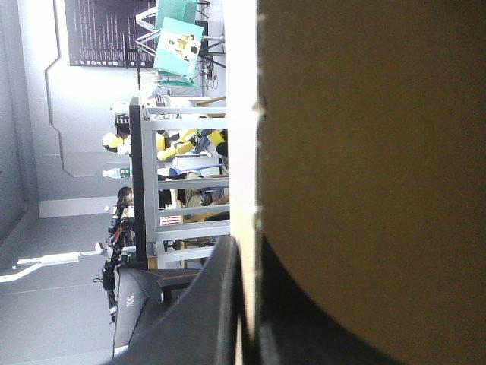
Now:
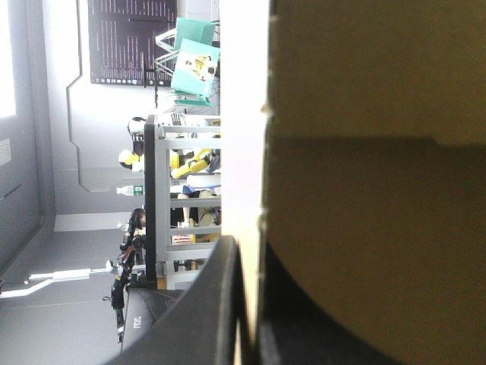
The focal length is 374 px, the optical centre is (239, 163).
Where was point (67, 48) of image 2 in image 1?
[44, 28]
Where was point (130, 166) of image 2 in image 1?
[114, 150]
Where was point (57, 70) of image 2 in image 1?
[34, 52]
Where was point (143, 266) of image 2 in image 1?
[133, 247]
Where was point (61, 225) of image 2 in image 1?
[45, 211]
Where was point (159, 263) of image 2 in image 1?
[149, 244]
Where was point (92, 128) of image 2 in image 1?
[73, 112]
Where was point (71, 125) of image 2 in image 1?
[51, 109]
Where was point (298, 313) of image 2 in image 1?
on the gripper
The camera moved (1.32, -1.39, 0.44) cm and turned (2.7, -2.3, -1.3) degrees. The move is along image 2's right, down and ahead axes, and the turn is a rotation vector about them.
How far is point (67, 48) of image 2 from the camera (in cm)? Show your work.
Same point in image 1: (44, 28)
Lens distortion: small
Corrected for the turn = (44, 28) rotated by (-2.7, 2.3, 1.3) degrees = (68, 46)
Parallax in y = 46 - 48 = -2 px, too small to triangulate
Depth by eye ≈ 458.7 cm
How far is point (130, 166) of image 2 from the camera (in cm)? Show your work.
Same point in image 1: (114, 150)
Lens distortion: small
Corrected for the turn = (114, 150) rotated by (-2.7, 2.3, 1.3) degrees = (131, 165)
Parallax in x = 131 - 130 = 1 px, too small to triangulate
Depth by eye ≈ 295.3 cm
